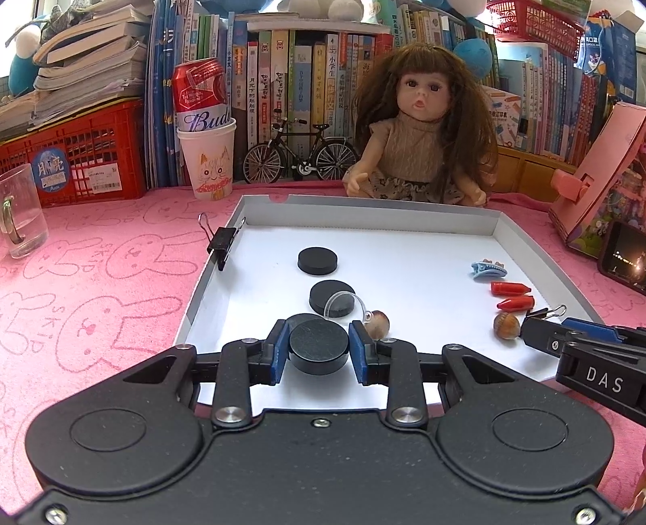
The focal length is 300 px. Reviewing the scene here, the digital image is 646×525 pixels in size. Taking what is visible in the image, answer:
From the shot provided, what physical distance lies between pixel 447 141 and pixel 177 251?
33.5cm

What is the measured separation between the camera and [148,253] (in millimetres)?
265

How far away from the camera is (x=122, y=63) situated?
27.5 centimetres

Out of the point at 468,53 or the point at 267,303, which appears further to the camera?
the point at 468,53

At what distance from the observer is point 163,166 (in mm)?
396

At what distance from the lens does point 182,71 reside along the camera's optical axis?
0.906ft

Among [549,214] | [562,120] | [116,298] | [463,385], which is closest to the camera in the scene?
[463,385]

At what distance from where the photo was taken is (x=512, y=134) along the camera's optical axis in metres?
0.420

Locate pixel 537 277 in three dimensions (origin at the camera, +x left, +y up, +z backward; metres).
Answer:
(-0.219, -0.023, -0.247)

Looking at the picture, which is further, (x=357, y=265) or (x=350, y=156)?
(x=350, y=156)

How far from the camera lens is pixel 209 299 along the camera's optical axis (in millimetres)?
191

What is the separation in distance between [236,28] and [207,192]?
245 mm

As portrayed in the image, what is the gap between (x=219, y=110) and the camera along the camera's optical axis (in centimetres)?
31.7

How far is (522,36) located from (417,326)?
1.958 feet

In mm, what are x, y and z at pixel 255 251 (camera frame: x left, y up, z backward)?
(60, 3, -271)

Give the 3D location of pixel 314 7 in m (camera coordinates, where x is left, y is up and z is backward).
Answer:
(0.011, 0.380, -0.347)

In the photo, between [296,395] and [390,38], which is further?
[390,38]

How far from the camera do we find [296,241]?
0.951 feet

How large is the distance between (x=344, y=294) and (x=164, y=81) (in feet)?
1.231

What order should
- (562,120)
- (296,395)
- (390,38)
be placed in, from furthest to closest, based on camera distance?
(562,120)
(390,38)
(296,395)

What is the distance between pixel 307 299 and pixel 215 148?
0.230 meters

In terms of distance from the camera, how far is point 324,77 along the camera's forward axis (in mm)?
398

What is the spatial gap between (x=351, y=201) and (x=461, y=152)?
16.5 cm
